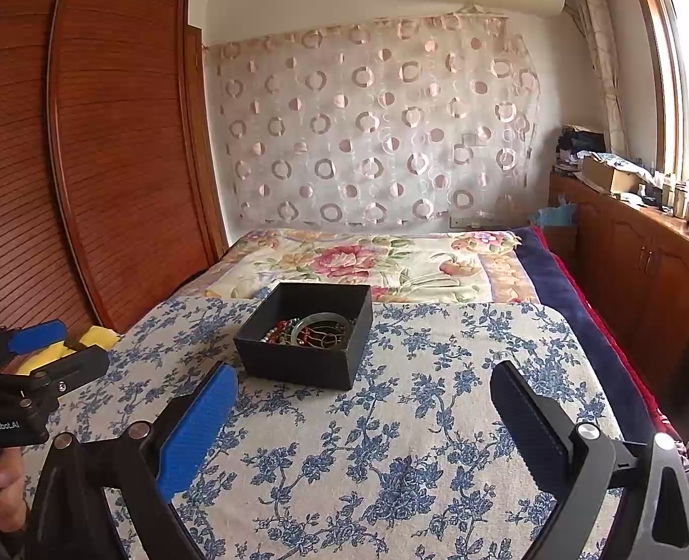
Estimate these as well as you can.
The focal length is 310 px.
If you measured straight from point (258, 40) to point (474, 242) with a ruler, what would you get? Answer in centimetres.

About 203 centimetres apart.

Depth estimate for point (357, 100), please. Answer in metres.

It's 1.84 metres away.

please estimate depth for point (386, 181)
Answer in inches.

The camera is 81 inches from point (386, 181).

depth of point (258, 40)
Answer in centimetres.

Depth: 172 centimetres.

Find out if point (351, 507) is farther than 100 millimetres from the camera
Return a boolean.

True

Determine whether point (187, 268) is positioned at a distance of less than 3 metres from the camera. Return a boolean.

True

